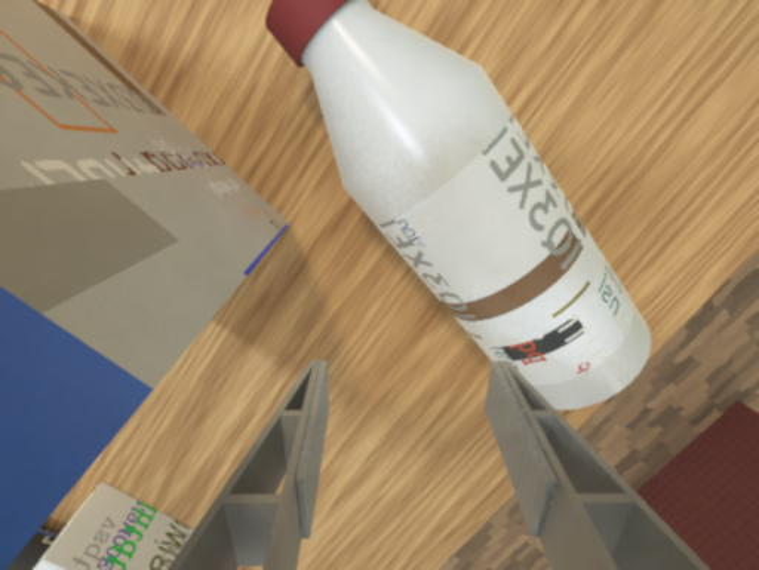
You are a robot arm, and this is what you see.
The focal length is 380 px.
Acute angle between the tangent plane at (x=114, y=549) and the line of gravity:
0 degrees
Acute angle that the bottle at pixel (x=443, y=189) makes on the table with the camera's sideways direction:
50 degrees
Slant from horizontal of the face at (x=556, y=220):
35 degrees
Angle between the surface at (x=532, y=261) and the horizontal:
5 degrees
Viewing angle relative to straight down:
20 degrees
